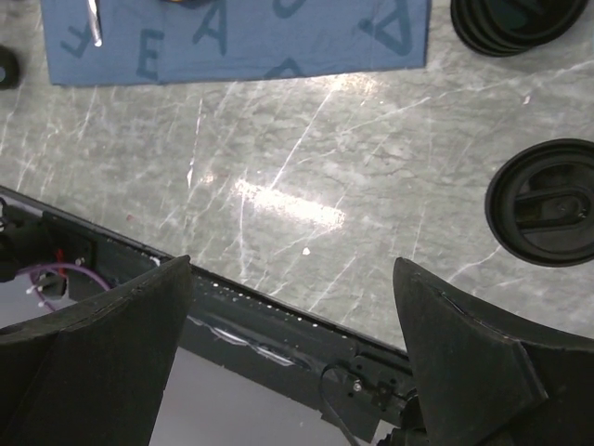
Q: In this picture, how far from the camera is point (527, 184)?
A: 244 mm.
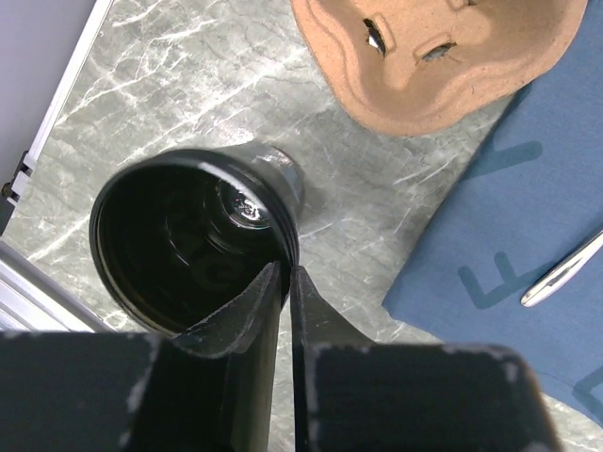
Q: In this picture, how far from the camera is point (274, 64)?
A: 228 mm.
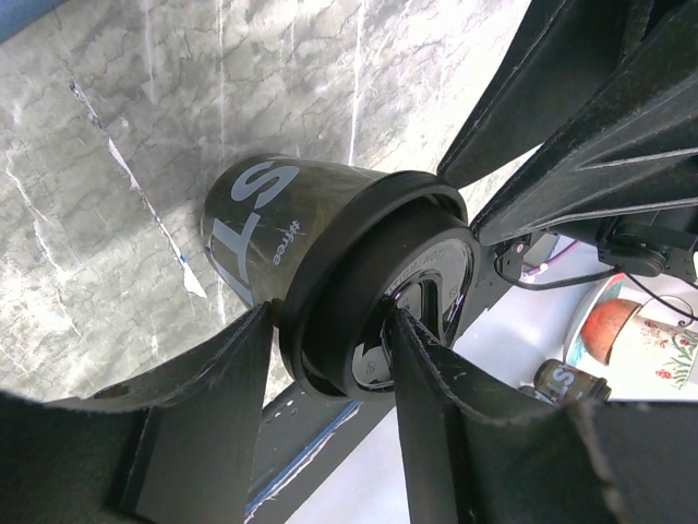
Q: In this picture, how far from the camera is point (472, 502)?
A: 59 mm.
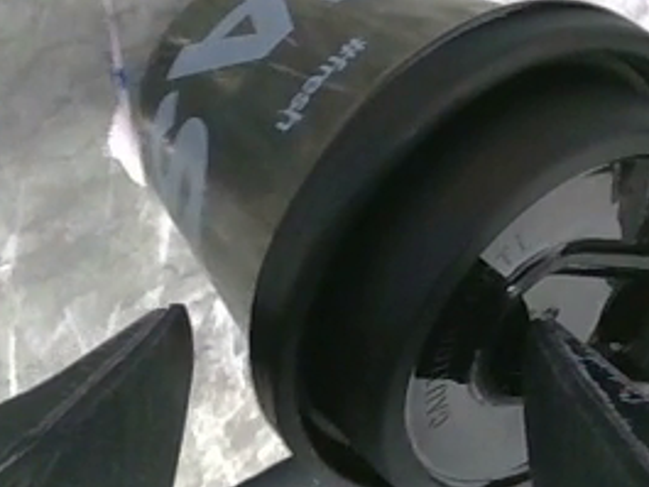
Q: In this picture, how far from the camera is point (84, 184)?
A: 215 mm.
